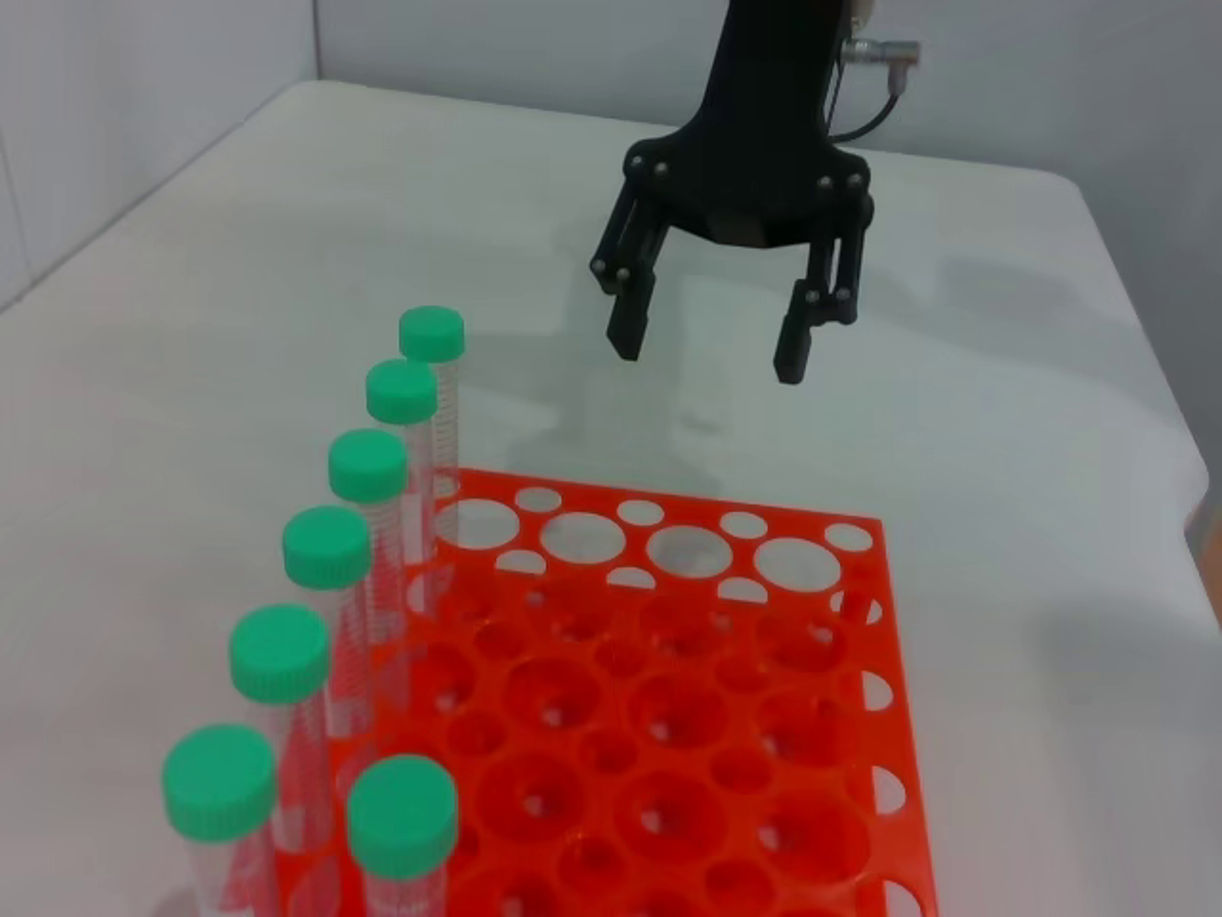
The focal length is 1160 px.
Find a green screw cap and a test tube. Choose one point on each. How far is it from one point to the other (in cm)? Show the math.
Green screw cap: pixel (405, 801), depth ≈ 22.1 cm
Test tube: pixel (218, 774), depth ≈ 22.2 cm
Offset in the image plane ≈ 3.6 cm
Depth offset = 22.2 − 22.1 = 0.1 cm
Total distance = √(offset in the image plane² + depth offset²) = √(3.6² + 0.1²) = 3.6 cm
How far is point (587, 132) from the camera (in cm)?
85.0
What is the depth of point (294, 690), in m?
0.25
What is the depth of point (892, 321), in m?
0.65
